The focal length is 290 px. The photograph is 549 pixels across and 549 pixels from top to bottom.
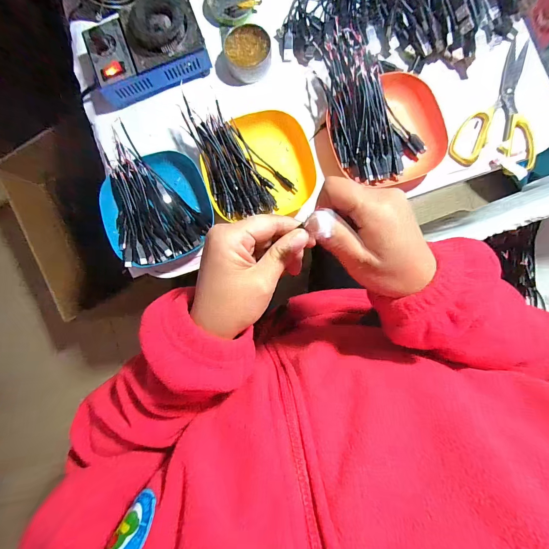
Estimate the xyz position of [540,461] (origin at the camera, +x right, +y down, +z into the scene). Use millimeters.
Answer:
(153, 108, 166)

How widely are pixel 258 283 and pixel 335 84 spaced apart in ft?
0.979

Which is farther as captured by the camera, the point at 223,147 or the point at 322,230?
the point at 223,147

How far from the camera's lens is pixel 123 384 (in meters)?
0.253

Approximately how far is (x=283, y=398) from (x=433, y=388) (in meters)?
0.117

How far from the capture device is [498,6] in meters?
0.361

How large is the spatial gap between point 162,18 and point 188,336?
15.83 inches

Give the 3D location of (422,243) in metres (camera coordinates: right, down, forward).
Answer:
(0.121, -0.026, 0.234)

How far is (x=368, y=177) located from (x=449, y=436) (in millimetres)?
288

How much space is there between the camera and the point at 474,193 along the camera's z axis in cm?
84.6

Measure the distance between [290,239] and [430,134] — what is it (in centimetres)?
27.2

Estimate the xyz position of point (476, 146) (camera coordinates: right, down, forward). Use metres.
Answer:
(0.261, -0.166, 0.371)

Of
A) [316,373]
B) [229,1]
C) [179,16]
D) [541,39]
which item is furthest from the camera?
[541,39]

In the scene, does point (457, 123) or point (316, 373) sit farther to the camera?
point (457, 123)

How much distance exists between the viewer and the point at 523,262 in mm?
512

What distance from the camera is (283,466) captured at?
0.197m

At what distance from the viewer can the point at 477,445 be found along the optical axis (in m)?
0.177

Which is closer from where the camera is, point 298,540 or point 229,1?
point 298,540

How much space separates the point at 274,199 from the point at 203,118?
13.2 centimetres

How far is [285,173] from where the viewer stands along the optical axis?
388 mm

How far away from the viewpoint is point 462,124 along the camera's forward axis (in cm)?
37.8

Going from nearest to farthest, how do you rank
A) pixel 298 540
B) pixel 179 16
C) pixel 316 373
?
pixel 298 540, pixel 316 373, pixel 179 16

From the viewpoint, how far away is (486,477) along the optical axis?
0.536 ft
